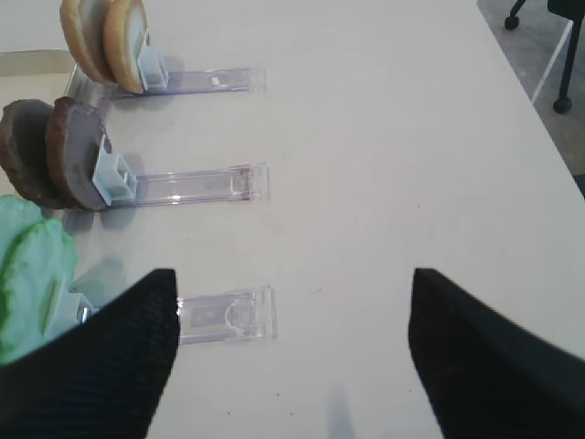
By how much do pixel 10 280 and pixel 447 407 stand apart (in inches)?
8.26

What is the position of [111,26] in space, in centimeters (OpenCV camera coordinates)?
(-14.5, -14.2, 35.7)

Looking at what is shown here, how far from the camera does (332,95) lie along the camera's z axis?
0.45m

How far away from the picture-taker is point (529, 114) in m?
0.43

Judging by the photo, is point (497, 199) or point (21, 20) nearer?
point (497, 199)

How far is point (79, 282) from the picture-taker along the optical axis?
0.32m

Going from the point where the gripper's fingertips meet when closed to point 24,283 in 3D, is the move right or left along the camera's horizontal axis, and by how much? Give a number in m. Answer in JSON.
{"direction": "left", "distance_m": 0.137}

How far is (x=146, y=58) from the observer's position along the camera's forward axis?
40.5 centimetres

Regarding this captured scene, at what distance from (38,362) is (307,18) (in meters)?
0.52

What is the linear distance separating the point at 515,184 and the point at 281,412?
0.27 meters

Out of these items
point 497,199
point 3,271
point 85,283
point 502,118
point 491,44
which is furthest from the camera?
point 491,44

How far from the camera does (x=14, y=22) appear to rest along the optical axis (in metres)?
0.51

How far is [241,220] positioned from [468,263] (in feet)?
0.58

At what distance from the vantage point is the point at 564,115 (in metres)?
1.52

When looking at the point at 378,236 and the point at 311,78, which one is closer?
the point at 378,236

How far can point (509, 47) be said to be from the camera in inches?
68.56

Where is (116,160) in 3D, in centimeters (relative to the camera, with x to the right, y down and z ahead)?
(-13.2, -3.3, 33.1)

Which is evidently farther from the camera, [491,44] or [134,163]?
[491,44]

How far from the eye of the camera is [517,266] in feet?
1.10

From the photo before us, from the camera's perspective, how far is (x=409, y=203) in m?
0.37

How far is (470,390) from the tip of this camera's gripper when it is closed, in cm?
5.0

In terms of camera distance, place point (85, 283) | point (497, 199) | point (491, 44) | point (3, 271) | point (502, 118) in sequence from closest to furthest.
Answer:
point (3, 271) → point (85, 283) → point (497, 199) → point (502, 118) → point (491, 44)

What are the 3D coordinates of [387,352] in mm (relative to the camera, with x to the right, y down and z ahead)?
(61, 97, 296)

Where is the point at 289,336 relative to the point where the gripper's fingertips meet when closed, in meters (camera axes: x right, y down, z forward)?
(-0.003, 0.062, 0.177)

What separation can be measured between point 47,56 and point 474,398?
48.1 cm

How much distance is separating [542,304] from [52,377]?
332mm

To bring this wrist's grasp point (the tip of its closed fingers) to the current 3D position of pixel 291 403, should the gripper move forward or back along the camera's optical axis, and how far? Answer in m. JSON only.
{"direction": "forward", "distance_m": 0.154}
